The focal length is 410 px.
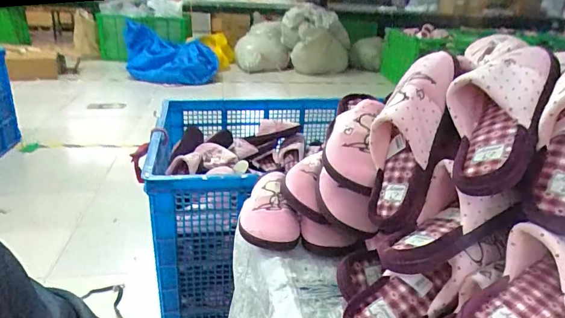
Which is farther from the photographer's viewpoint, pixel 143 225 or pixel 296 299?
pixel 143 225

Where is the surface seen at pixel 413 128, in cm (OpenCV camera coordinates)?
(16.0, -3.7, 50.1)

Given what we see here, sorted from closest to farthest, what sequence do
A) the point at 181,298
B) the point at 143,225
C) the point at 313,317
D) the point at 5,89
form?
the point at 313,317 < the point at 181,298 < the point at 143,225 < the point at 5,89

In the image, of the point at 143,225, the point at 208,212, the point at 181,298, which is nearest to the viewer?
the point at 208,212

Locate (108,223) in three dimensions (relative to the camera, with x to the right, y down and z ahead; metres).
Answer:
(-0.691, 0.255, 1.636)

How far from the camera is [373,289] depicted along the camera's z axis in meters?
0.509

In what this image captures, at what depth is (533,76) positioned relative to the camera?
0.469 m

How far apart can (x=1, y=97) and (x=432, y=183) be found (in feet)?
6.918

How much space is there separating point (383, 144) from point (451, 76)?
0.121 meters

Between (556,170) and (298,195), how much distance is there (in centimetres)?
35.8

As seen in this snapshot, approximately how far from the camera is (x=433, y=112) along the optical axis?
0.515 m

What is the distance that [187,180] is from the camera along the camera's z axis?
854 millimetres

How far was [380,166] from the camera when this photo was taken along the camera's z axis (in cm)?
56.5

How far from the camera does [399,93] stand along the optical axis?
530 mm

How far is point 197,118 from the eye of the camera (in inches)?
54.39

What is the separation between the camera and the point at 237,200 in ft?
2.965

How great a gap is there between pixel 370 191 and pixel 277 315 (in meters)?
0.205

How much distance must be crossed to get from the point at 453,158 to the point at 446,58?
13.0 centimetres

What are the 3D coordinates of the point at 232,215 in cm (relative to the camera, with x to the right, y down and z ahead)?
(-11.3, 12.7, 92.8)

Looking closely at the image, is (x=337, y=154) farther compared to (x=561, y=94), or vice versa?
(x=337, y=154)

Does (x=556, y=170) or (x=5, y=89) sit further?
(x=5, y=89)

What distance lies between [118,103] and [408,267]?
2579 mm

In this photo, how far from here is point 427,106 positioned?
1.680 feet
